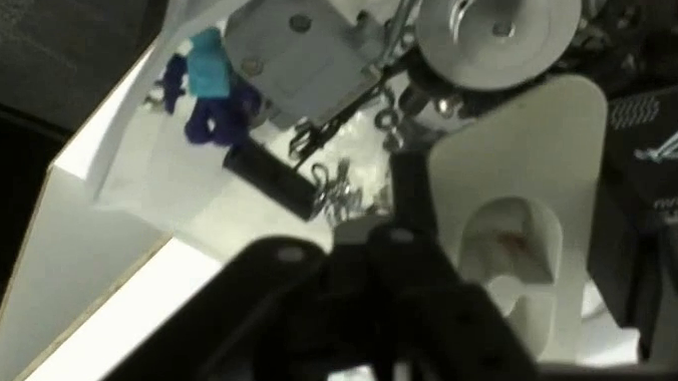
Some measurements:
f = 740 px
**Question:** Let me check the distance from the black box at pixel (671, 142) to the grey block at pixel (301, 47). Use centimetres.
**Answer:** roughly 11.2 centimetres

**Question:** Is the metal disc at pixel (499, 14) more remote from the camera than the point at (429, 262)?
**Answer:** yes

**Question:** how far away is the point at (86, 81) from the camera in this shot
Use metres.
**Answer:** roughly 1.259 metres

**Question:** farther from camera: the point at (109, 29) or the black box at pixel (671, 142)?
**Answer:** the point at (109, 29)

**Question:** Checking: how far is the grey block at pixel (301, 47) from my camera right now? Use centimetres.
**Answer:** roughly 19.0 centimetres

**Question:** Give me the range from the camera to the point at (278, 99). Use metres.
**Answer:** roughly 0.200 metres

